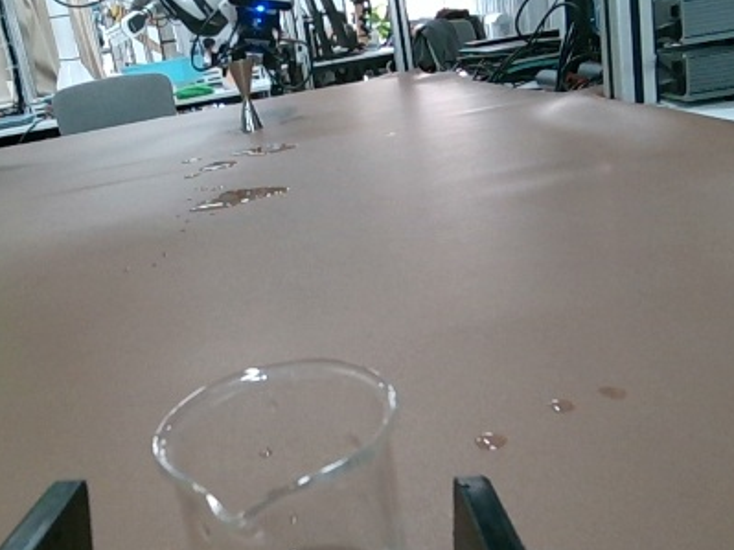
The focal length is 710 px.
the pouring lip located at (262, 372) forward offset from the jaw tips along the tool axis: 0.14 m
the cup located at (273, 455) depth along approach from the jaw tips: 0.08 m
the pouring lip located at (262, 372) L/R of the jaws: left
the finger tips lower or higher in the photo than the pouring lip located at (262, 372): lower
